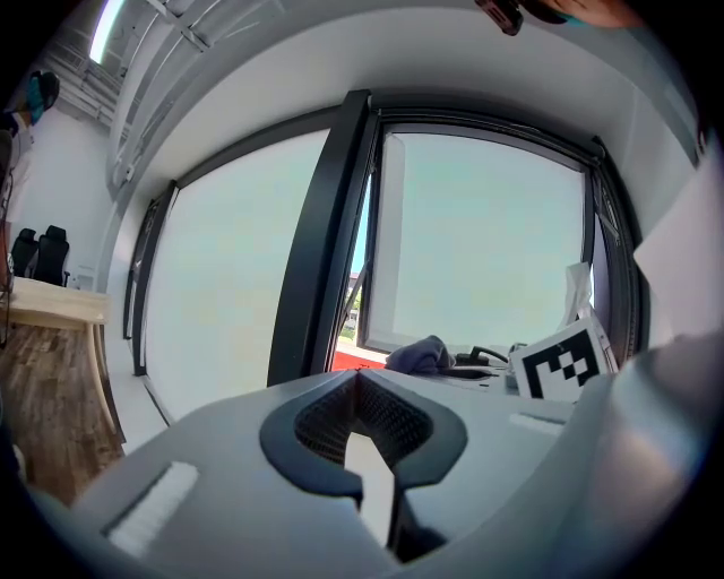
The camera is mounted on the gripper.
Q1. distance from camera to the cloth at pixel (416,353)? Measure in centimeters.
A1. About 19.0 cm.

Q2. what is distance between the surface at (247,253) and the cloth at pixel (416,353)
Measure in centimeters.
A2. They're about 65.5 cm apart.

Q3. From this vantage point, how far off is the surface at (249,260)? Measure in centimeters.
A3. I'd estimate 56.3 cm.

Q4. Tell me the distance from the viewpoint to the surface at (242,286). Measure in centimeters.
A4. Close to 56.3 cm.

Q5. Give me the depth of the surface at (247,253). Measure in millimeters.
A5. I'd estimate 569 mm.

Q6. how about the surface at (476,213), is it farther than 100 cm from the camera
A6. No.

